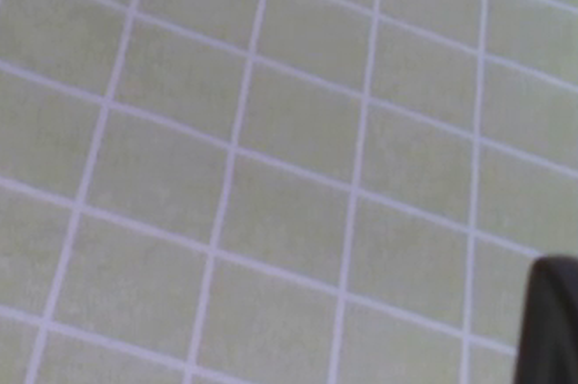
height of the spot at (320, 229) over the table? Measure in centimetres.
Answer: 0 cm
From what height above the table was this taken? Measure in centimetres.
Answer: 34 cm
